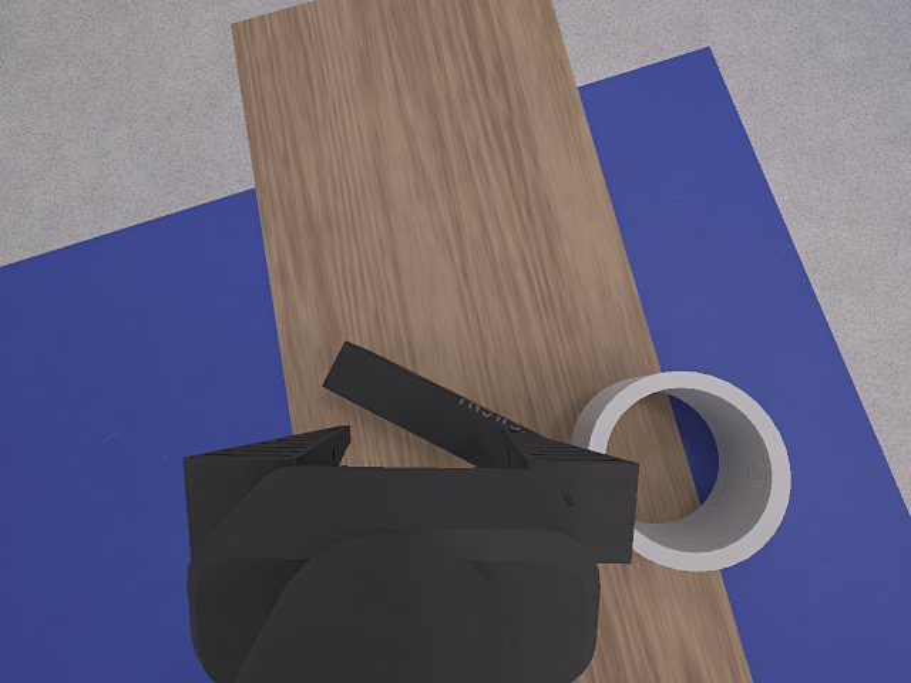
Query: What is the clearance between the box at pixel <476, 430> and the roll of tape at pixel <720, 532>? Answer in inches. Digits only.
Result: 0.5
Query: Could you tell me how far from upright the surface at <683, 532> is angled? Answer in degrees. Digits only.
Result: 0
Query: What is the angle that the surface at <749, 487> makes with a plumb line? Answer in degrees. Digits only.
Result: 0
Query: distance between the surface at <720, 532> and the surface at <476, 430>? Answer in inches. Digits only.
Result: 5.1
